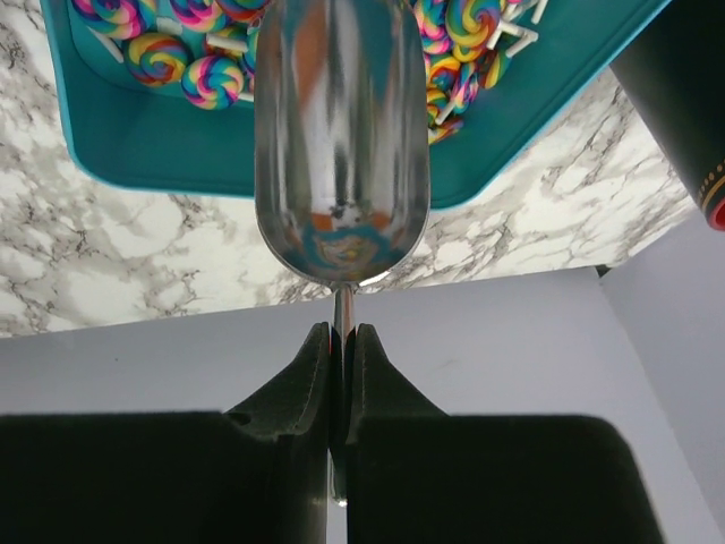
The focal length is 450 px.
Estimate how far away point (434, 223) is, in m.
0.370
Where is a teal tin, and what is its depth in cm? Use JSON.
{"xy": [134, 136], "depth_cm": 18.4}
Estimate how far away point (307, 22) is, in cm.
11.9
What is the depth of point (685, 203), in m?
0.444
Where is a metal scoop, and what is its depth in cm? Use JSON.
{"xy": [341, 118], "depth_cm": 12.4}
